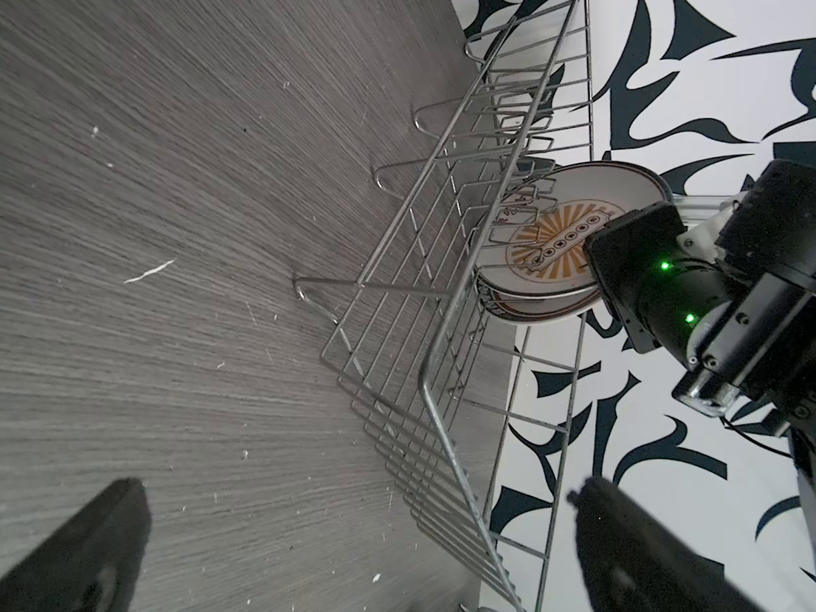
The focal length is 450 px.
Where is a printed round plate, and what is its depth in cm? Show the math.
Location: (533, 263)
Opposite edges: (501, 294), (620, 162)
Span in the image = √((620 − 501)² + (294 − 162)²) = 178 px
Physical span ≈ 18.6 cm
Distance from the camera = focal length × physical span ÷ span in the image = 450 × 18.6 ÷ 178 = 47.0 cm
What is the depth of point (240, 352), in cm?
24.0
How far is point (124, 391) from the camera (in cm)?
18.7
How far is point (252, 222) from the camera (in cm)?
24.2
